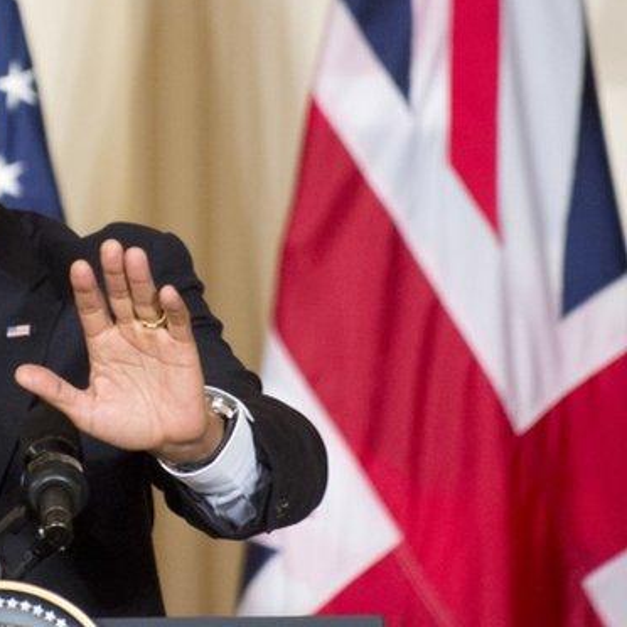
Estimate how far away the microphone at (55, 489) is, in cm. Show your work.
Edge pixels: (43, 402), (61, 552)
Real size across the view ≈ 10.0 cm
Size in pixels = √((61 - 43)² + (552 - 402)²) = 151 px
Focal length ≈ 12580 px
Depth = focal length · real size / size in pixels = 12580 · 10.0 / 151 = 833.1 cm
